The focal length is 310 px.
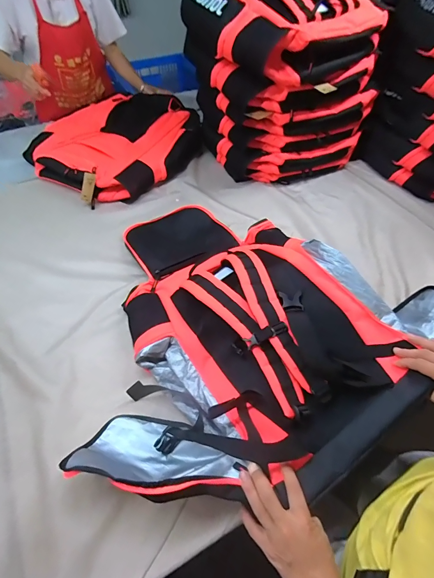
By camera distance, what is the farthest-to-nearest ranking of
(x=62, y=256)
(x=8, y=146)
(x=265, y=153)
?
(x=8, y=146) → (x=265, y=153) → (x=62, y=256)

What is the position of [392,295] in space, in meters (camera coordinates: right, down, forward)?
(0.459, 0.017, 0.809)

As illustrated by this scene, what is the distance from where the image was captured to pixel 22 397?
0.636 metres

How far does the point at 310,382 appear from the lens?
53.8 cm

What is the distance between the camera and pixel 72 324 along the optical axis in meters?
0.746

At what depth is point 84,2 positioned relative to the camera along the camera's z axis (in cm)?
114.4

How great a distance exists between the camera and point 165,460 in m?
0.569

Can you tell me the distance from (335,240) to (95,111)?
1029mm

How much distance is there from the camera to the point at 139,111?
115.1 cm

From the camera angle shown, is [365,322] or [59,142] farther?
[59,142]

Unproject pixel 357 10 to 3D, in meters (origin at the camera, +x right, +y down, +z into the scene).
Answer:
(0.374, -0.744, 0.825)

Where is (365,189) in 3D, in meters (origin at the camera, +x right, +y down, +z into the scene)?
(0.498, -0.334, 1.036)

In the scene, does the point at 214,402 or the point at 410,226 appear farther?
the point at 410,226

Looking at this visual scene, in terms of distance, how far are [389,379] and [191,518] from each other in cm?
41.7

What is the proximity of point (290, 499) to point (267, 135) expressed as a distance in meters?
0.925

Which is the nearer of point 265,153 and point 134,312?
point 134,312

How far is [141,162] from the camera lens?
1.029m

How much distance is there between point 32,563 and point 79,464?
0.181 metres

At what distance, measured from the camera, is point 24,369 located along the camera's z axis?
671mm

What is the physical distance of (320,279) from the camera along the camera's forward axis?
64.1 cm

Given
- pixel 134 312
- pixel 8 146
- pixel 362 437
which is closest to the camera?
pixel 362 437

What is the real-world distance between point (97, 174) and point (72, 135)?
0.274 meters

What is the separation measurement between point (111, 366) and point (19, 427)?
200 mm
